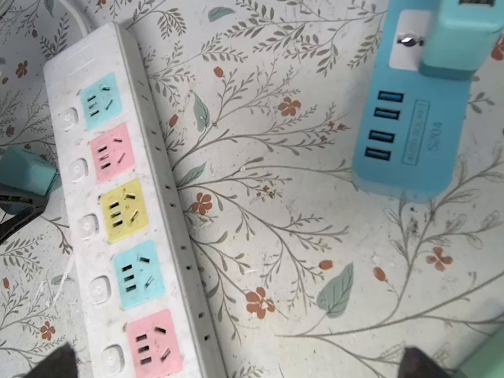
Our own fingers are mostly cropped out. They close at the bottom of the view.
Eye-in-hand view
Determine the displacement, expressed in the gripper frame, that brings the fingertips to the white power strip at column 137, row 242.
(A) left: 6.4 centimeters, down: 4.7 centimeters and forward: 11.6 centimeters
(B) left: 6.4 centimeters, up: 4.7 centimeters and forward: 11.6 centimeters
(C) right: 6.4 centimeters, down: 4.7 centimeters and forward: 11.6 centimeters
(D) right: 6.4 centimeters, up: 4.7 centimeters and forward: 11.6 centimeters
(A) left: 6.4 centimeters, down: 4.7 centimeters and forward: 11.6 centimeters

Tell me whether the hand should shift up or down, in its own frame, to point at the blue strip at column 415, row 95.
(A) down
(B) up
(B) up

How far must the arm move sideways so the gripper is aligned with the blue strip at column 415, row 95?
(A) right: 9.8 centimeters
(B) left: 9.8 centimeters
(A) right: 9.8 centimeters

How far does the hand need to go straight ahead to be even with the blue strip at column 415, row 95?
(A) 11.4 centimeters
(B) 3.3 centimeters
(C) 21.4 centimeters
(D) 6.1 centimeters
(A) 11.4 centimeters

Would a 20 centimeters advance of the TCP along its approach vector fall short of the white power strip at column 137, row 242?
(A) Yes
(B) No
(B) No

